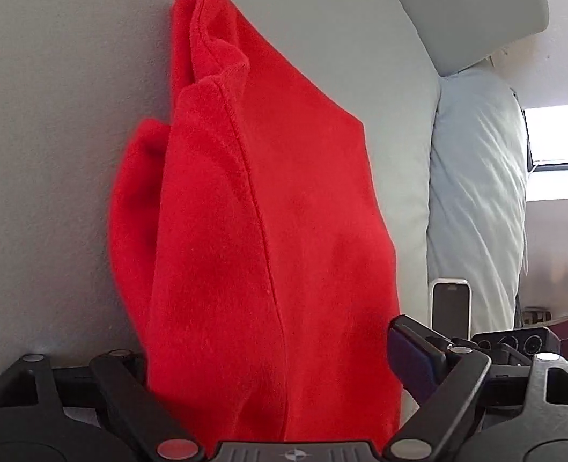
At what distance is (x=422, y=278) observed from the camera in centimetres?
40.8

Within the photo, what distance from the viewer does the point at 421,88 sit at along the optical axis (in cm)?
47.1

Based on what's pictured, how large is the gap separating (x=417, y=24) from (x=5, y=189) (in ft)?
1.815

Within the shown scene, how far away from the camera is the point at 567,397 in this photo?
69mm

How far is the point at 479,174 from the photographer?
52.1 centimetres

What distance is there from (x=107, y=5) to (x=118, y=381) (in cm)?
13.1

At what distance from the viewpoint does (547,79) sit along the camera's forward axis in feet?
2.327

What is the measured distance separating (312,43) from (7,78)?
0.205m

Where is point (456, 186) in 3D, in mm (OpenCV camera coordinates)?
(236, -61, 501)

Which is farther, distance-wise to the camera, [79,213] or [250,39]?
[250,39]

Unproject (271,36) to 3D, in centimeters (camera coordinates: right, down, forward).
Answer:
(-0.8, -11.3, 20.9)

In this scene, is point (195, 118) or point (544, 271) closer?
point (195, 118)

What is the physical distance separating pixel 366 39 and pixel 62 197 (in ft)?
1.025

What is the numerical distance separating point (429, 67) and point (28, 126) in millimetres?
557

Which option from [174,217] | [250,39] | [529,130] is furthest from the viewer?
[529,130]

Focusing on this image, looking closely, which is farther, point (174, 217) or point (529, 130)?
point (529, 130)

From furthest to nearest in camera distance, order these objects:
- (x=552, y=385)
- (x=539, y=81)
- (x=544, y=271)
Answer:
(x=544, y=271)
(x=539, y=81)
(x=552, y=385)

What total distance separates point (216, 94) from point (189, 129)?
0.013m

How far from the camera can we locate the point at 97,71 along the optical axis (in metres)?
0.120

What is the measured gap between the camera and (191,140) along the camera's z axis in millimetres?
109

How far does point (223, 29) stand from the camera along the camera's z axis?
0.506 feet

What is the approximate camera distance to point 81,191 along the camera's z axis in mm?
116

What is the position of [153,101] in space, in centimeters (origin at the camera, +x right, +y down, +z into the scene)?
(-5.1, -5.0, 14.1)
